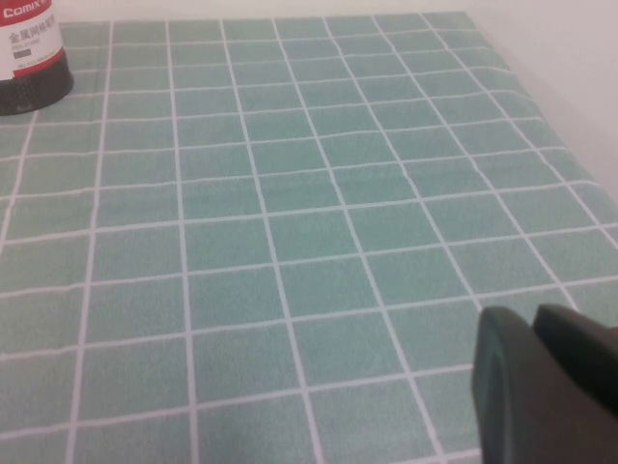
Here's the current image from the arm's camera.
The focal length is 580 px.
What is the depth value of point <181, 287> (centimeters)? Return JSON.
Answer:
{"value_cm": 33.1}
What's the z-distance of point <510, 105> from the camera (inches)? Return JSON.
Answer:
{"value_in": 21.0}
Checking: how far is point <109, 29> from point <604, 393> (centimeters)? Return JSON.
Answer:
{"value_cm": 63.5}
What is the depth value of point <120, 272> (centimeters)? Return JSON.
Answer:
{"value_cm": 33.7}
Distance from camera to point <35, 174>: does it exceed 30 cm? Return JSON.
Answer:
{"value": true}
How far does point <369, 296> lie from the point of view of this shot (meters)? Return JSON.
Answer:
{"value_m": 0.339}
